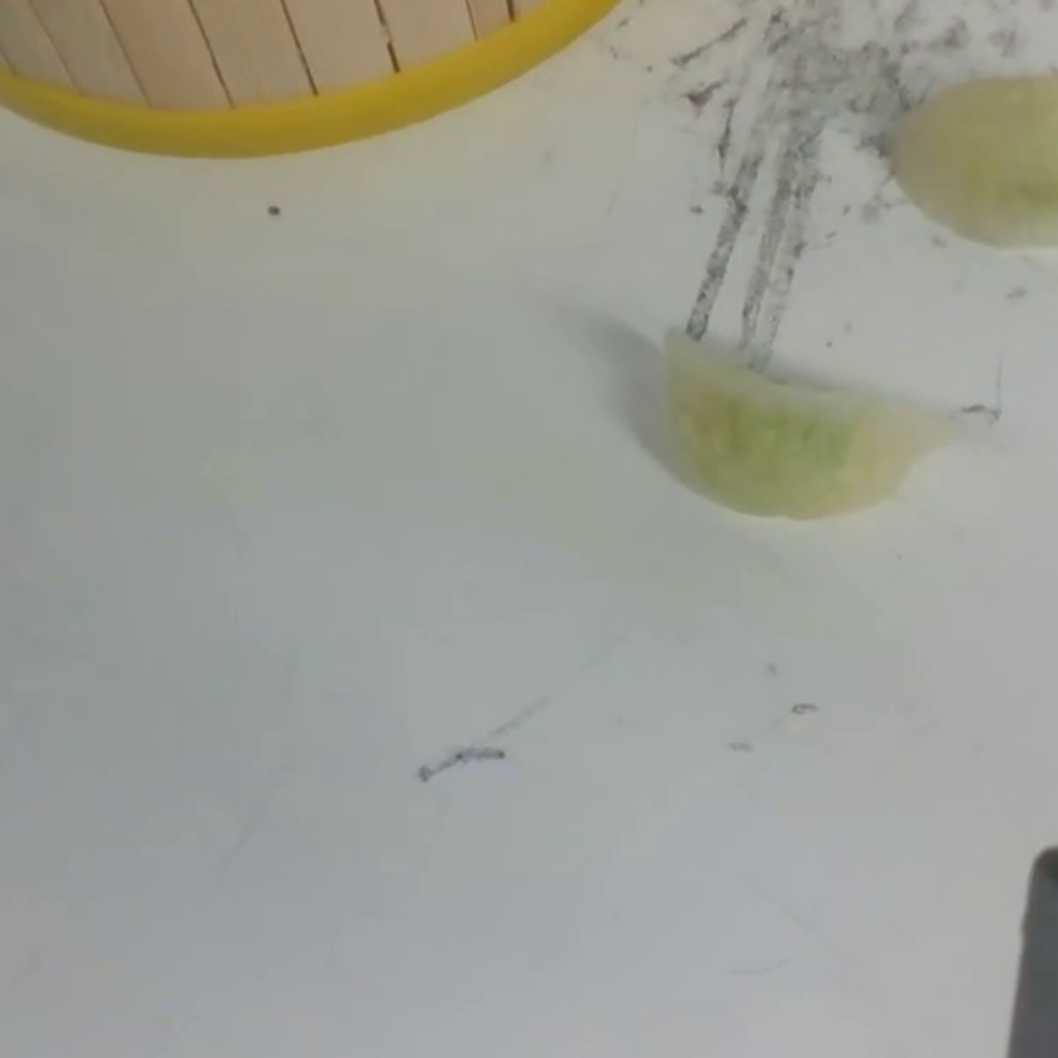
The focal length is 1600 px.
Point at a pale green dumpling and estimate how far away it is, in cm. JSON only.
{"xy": [1041, 161], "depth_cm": 31.5}
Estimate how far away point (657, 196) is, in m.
0.346
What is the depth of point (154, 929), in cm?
29.4
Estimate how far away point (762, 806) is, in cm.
28.6
